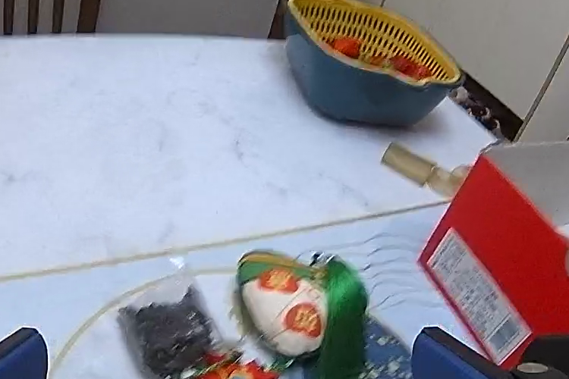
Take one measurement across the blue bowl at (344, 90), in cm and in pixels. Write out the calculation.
Physical size ~ 15.7 cm
Edge pixels: (288, 56), (433, 109)
Size in the image = sqrt((433 - 288)**2 + (109 - 56)**2) = 154 px
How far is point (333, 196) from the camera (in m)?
0.468
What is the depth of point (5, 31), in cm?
112.3
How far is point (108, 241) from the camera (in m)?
0.372
